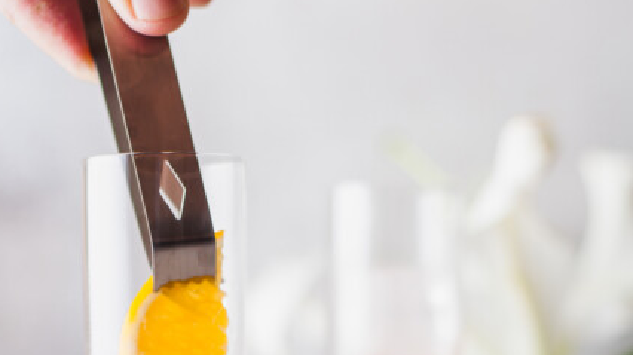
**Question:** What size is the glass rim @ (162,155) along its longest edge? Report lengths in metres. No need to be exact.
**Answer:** 0.05 m

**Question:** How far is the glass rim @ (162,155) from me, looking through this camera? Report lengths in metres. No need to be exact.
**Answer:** 0.62 m

